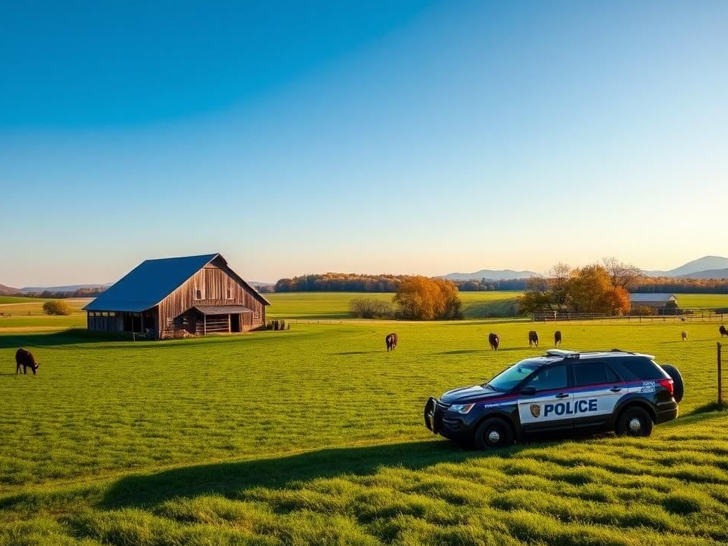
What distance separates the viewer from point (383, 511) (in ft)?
26.7

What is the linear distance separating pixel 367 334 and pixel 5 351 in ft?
97.5

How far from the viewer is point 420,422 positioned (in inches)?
639

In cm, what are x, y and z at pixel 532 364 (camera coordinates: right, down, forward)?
(368, 202, 1309)

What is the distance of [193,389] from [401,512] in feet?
56.9

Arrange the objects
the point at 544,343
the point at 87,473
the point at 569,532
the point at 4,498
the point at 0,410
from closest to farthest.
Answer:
1. the point at 569,532
2. the point at 4,498
3. the point at 87,473
4. the point at 0,410
5. the point at 544,343

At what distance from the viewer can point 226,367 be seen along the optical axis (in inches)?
1261

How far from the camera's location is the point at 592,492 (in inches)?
337

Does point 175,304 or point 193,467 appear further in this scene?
point 175,304

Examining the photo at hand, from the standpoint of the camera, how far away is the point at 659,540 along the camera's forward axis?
22.3ft

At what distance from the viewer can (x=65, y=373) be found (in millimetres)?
30344

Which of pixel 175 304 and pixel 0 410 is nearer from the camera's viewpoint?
pixel 0 410

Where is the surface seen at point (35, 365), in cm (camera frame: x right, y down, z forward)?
(-1641, 464, 2988)

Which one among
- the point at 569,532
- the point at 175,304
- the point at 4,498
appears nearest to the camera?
the point at 569,532

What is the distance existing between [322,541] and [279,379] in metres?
19.6

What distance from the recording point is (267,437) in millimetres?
14905

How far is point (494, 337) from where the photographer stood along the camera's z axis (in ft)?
123

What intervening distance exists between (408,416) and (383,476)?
7247mm

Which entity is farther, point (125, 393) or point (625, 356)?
point (125, 393)

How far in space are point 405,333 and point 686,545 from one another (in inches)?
2075

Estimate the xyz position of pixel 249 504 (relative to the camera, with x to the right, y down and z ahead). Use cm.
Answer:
(-163, 332, 856)

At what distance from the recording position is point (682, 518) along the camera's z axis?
24.5ft

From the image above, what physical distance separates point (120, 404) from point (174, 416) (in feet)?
11.2
